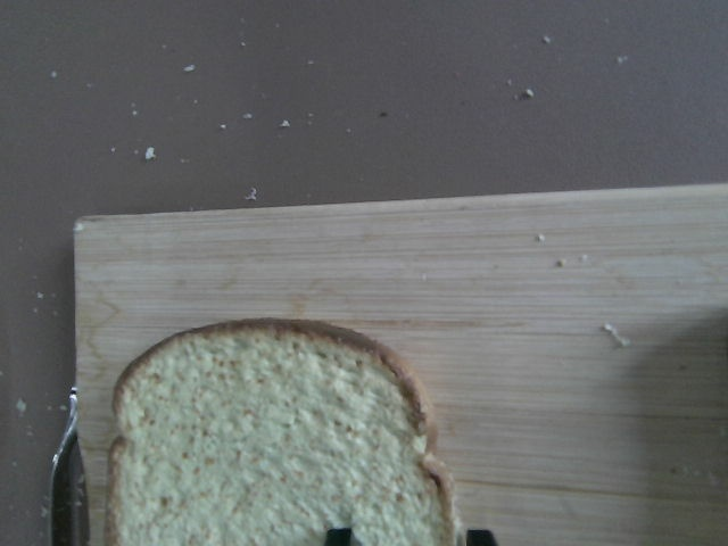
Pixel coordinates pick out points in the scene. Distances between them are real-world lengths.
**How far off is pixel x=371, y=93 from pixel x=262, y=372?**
0.104 meters or so.

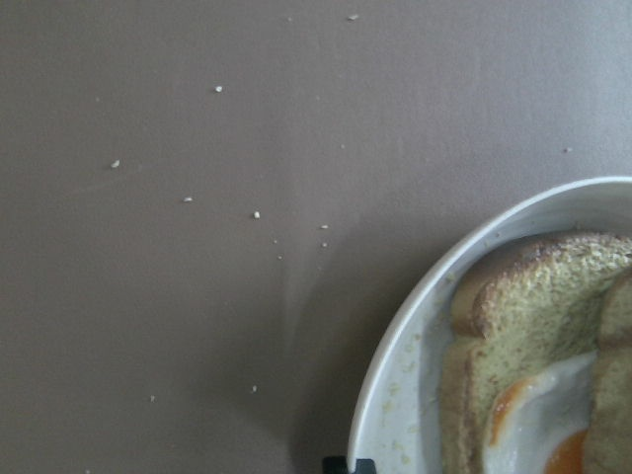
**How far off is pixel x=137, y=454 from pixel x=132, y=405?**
0.017 meters or so.

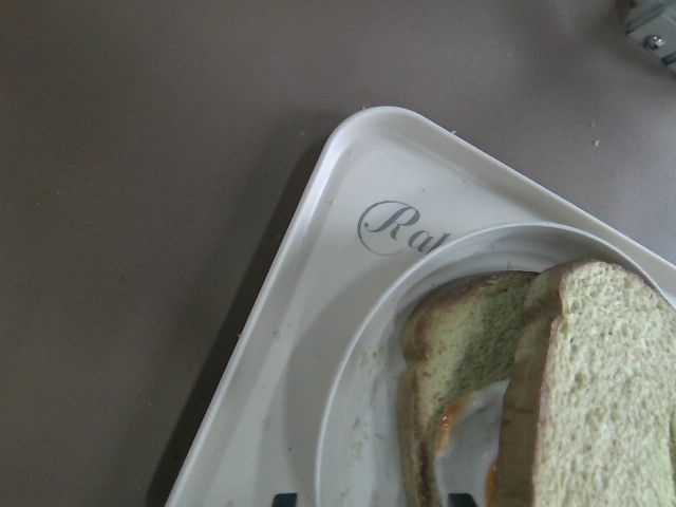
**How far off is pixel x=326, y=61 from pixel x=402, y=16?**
0.047 meters or so.

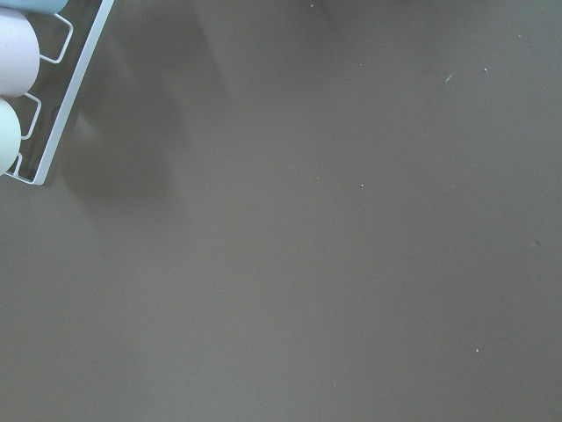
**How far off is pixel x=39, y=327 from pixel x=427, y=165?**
0.424 meters or so.

